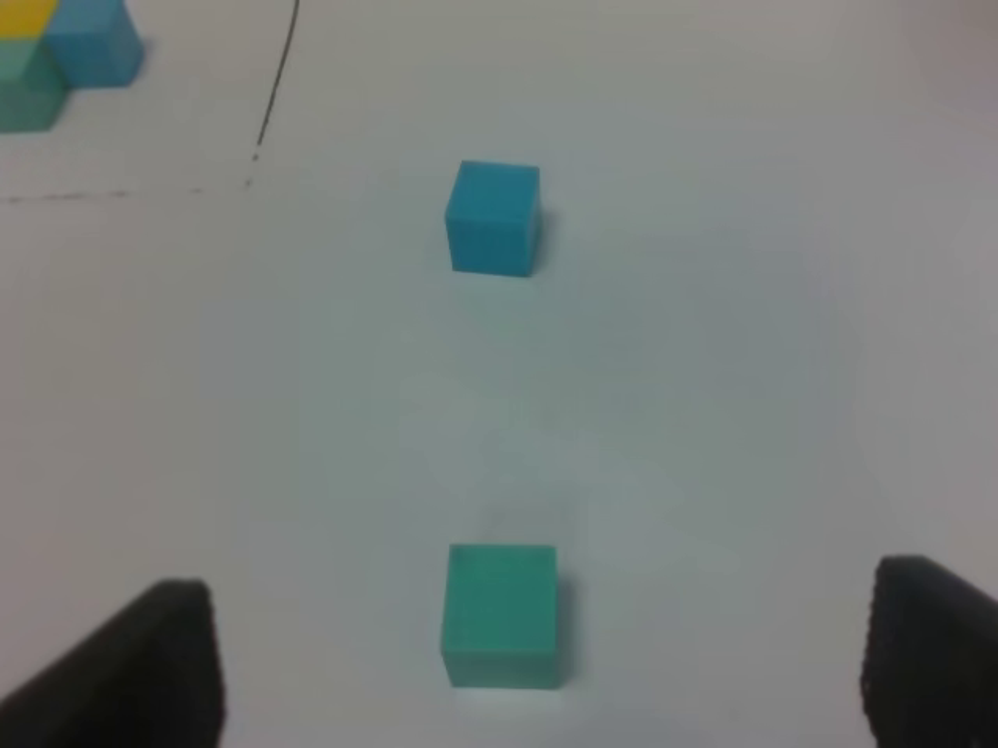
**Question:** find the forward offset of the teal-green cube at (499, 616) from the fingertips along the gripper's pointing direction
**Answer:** Around 15.9 centimetres

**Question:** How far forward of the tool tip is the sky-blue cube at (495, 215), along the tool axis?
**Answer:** Around 32.3 centimetres

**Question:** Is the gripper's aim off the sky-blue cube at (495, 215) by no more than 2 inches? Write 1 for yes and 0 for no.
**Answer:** 1

